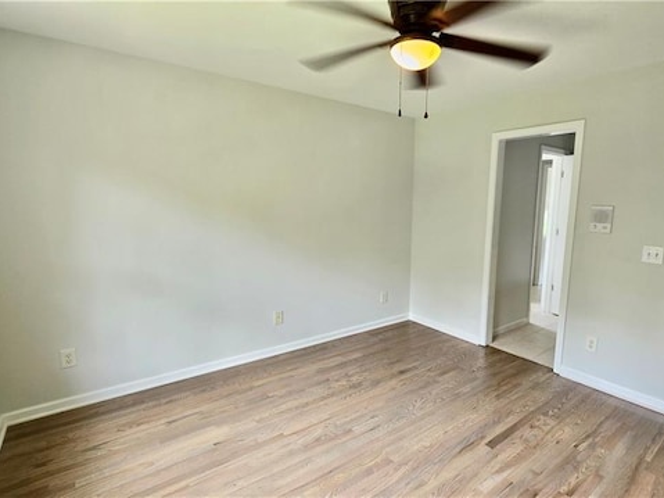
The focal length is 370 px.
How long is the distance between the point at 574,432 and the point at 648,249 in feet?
4.52

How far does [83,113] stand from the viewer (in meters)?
2.59

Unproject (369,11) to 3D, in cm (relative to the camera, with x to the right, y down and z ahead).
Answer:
(20, -122, 189)

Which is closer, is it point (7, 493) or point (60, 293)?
point (7, 493)

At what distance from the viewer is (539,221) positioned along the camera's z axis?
17.8ft

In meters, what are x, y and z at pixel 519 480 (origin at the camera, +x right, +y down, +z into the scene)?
(1.01, 1.24, 1.87)

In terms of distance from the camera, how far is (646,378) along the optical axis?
2459 millimetres

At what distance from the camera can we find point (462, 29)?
1972 mm

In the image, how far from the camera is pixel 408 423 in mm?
2412

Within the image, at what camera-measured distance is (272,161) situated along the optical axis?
3316 millimetres

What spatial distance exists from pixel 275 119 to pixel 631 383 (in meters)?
3.55

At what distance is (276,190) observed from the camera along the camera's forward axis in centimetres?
337

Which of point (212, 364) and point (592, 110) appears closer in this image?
point (592, 110)

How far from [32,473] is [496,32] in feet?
11.3

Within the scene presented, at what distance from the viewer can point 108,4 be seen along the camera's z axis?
6.66ft

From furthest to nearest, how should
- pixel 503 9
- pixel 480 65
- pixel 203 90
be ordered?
1. pixel 203 90
2. pixel 480 65
3. pixel 503 9

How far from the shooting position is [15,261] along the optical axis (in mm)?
2502

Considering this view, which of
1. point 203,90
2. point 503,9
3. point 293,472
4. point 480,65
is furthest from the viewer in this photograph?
point 203,90

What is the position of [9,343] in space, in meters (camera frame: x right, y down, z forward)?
(-1.96, 0.58, 2.53)

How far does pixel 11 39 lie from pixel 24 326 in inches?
67.3

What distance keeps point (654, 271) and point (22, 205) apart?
4169 millimetres

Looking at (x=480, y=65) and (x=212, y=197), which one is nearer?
(x=480, y=65)

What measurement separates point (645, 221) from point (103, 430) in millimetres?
3870
